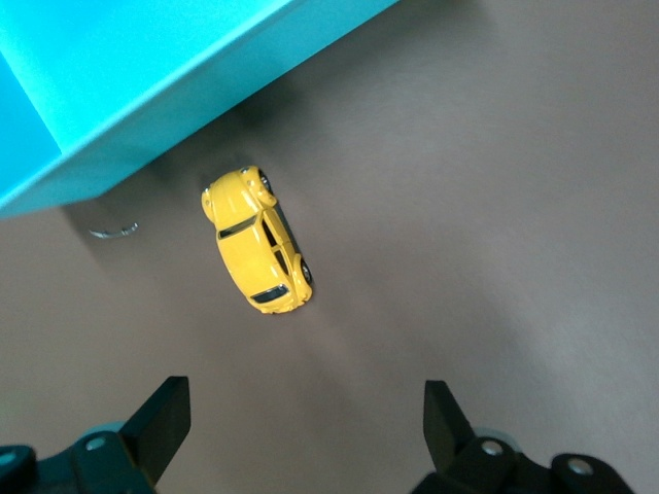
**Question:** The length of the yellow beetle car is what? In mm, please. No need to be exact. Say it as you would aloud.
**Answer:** one hundred three millimetres

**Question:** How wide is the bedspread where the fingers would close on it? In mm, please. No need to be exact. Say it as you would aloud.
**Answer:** no bedspread in this image

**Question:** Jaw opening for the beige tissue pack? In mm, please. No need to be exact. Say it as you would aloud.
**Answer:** not in the image

